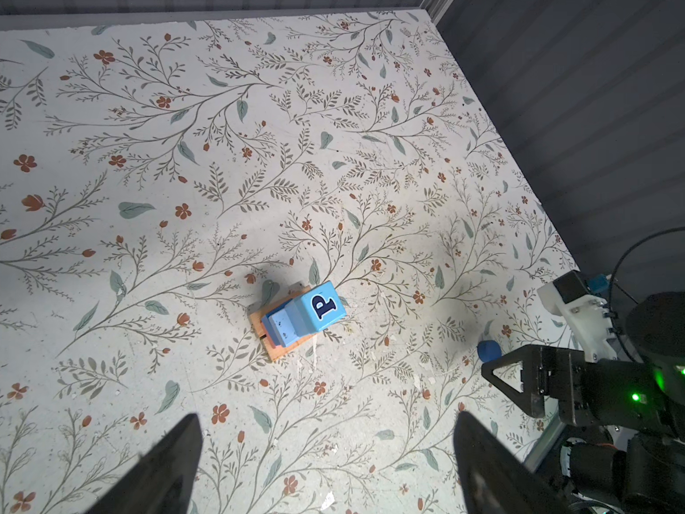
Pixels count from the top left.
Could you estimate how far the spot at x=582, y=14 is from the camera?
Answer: Around 0.508 m.
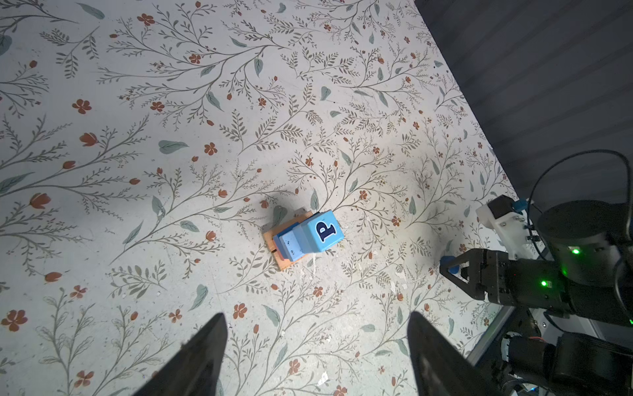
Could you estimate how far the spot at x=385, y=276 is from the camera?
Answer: Around 0.361 m.
